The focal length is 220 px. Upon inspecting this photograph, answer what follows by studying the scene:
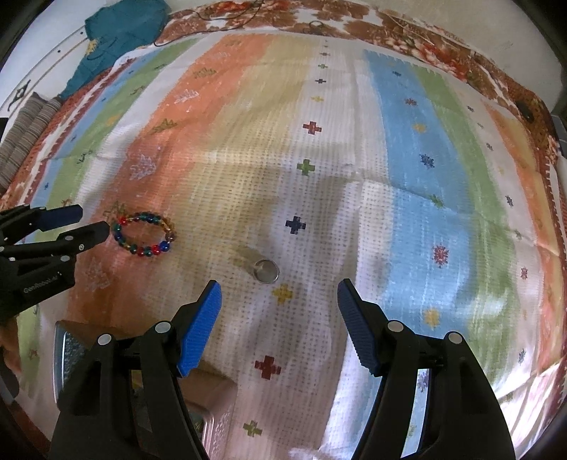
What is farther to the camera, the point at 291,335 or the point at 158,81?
the point at 158,81

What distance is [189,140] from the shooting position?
0.218 meters

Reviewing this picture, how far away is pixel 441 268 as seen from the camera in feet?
0.532

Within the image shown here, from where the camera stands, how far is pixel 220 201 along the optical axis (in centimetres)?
19.0

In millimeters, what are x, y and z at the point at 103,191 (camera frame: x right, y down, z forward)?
(-220, -50, 197)

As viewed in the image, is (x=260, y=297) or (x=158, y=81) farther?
(x=158, y=81)

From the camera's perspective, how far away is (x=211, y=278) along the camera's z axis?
16.5 centimetres

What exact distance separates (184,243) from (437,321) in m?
0.236

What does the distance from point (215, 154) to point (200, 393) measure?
0.689 feet

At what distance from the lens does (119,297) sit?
0.158 m

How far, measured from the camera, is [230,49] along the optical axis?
0.309 m

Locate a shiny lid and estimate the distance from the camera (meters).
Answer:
[214,394], 0.104 meters

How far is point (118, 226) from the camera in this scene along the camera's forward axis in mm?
182

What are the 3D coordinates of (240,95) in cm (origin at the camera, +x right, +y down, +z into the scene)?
(-5.6, -18.3, 24.7)

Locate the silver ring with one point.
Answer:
(266,270)

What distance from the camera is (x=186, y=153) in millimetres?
212

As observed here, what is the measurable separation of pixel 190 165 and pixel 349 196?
16.1cm

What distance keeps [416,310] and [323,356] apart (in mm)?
87

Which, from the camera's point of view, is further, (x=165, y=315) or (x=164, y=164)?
(x=164, y=164)
